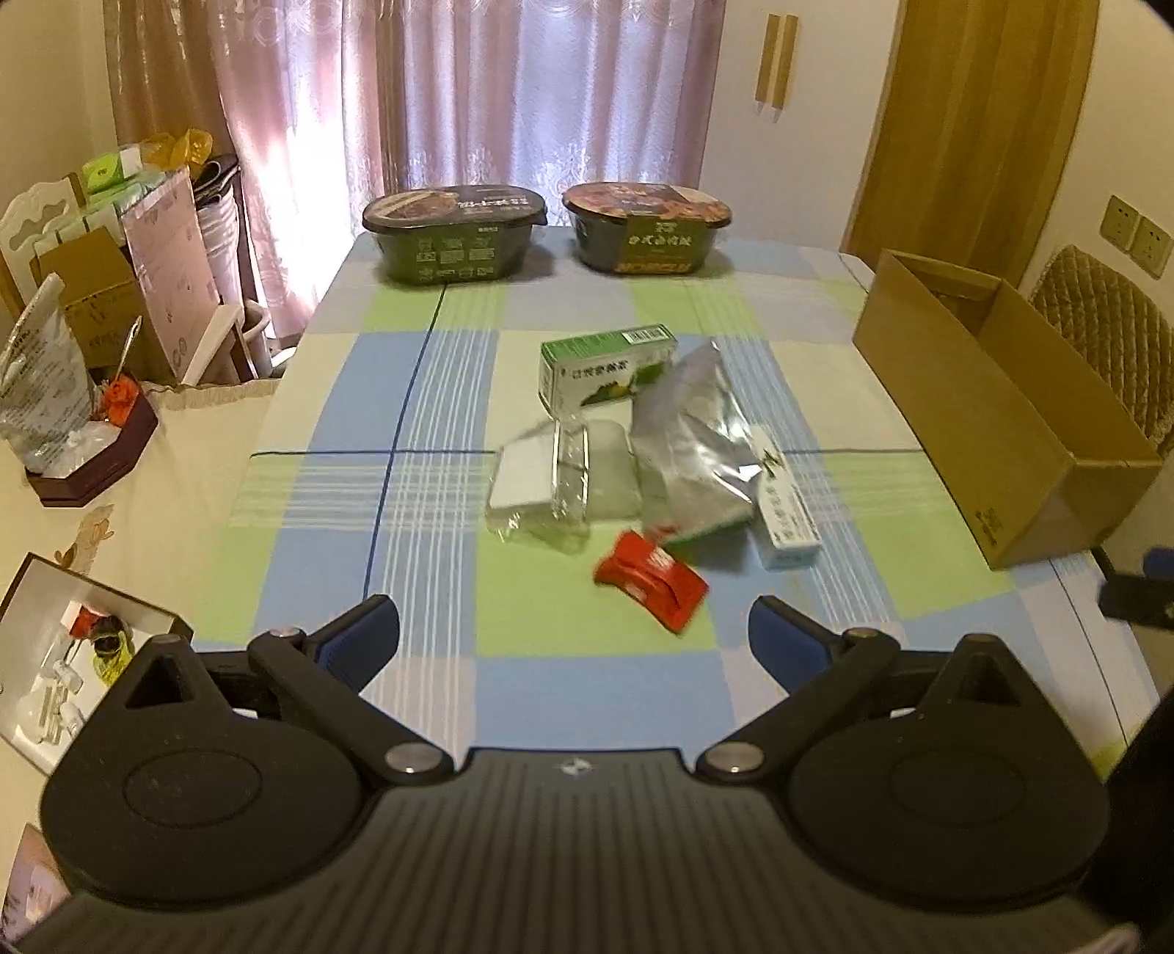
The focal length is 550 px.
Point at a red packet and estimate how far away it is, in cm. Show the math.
Location: (650, 579)
Endpoints: (609, 552), (696, 610)
Apparent span = √((696 − 609)² + (610 − 552)²) = 105 px
True span ≈ 6.7 cm
Distance from the camera = focal length × true span / apparent span = 550 × 6.7 / 105 = 35.1 cm
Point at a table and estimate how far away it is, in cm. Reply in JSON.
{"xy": [412, 410], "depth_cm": 45.3}
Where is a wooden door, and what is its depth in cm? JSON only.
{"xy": [976, 124], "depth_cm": 60.1}
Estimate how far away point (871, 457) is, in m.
0.456
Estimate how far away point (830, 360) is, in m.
0.562
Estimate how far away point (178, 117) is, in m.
1.069
